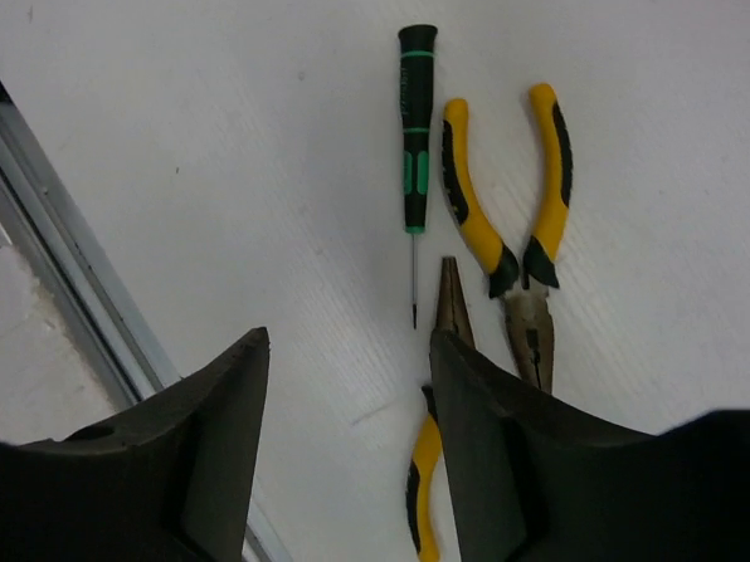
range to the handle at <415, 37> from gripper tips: 155 mm
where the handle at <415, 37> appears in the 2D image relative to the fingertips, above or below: above
